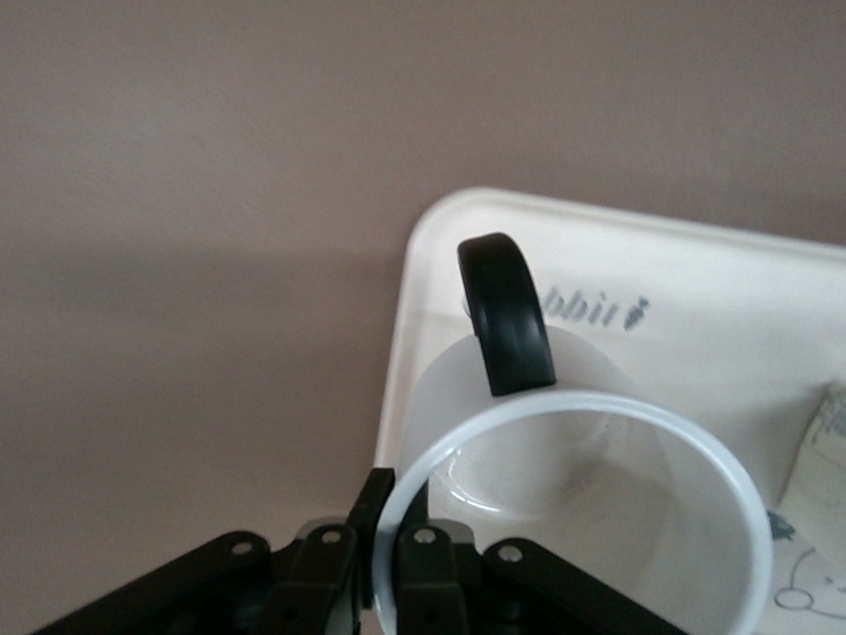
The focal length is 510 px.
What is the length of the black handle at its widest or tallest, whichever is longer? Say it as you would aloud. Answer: four centimetres
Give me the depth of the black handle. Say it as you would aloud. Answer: twelve centimetres
